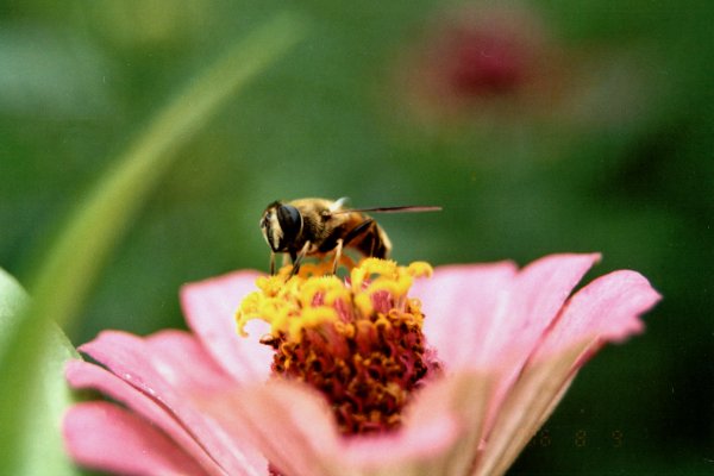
What does the bee measure lengthwise? Roughly is fine.
The longest measurement of the bee is around 17 millimetres.
From this vantage point, how far off is the bee? Roughly is fine.
The photo places the bee at a depth of 134 millimetres.
